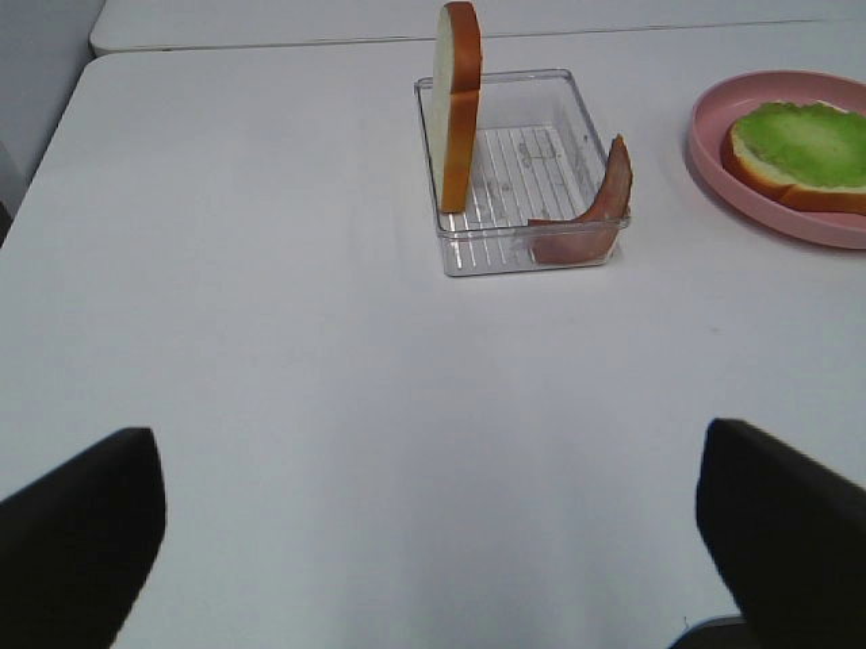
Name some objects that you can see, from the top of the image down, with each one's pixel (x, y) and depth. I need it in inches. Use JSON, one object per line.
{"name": "bread slice", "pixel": [458, 64], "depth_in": 17.5}
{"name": "pink plate", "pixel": [715, 111], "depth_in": 23.4}
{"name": "bread slice", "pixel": [811, 157], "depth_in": 20.7}

